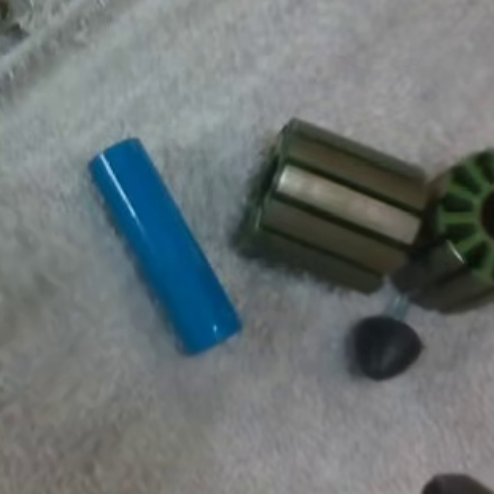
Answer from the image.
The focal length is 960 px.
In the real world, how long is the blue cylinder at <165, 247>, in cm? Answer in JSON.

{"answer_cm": 6.4}

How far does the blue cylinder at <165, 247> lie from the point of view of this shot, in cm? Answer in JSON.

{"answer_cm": 27.7}

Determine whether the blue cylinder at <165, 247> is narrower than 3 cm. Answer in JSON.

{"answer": true}

